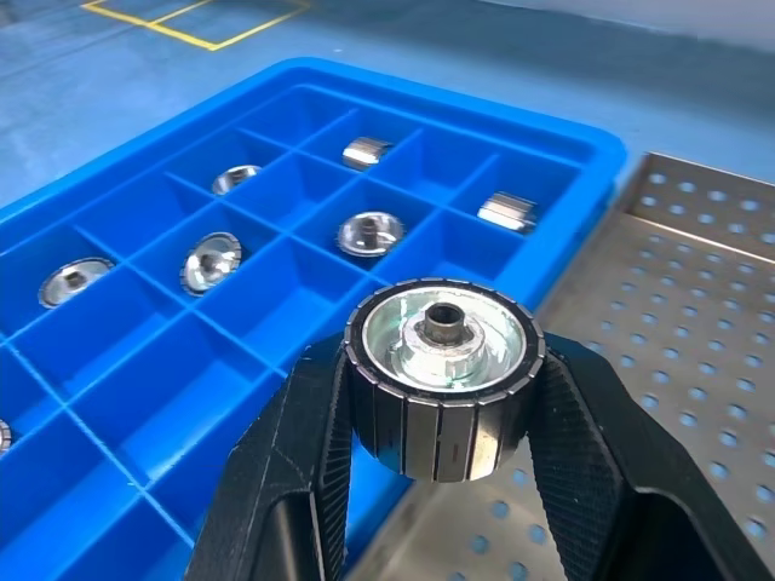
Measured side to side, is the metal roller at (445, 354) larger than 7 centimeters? no
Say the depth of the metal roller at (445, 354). 8.1 centimeters
